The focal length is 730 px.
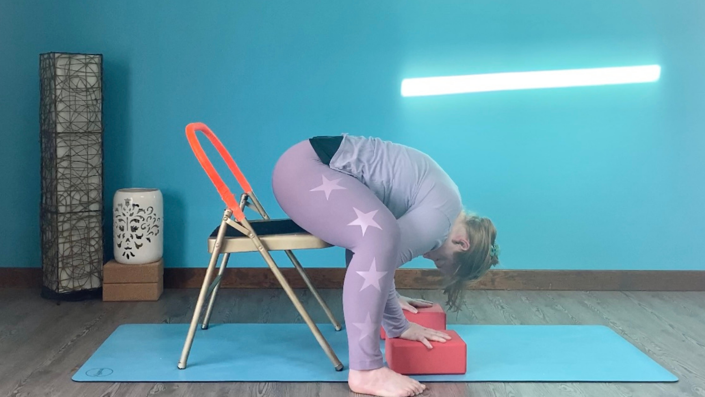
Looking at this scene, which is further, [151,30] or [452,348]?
[151,30]

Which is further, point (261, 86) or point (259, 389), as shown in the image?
point (261, 86)

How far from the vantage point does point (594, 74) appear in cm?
373

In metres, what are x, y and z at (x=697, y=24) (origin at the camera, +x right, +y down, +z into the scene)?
(1.75, -0.88, 3.72)

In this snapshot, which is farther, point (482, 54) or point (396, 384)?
point (482, 54)

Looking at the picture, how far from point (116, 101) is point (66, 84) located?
329 millimetres

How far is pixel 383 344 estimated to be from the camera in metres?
2.83

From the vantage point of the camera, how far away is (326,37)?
12.0 feet

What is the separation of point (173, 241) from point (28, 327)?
919mm

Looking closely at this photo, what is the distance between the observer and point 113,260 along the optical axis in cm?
355

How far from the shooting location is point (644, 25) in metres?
3.71

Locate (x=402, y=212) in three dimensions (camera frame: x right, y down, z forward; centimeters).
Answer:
(17, 5, 254)

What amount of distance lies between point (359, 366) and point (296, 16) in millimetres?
1973

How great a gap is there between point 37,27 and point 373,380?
2.49 m

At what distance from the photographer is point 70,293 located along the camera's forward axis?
135 inches

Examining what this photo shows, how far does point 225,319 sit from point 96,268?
79cm

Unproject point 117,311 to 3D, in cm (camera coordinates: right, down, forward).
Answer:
(-105, 51, 326)

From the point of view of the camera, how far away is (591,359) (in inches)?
106

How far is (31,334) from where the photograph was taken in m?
2.90

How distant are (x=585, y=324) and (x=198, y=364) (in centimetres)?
167

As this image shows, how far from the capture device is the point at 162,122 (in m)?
3.68
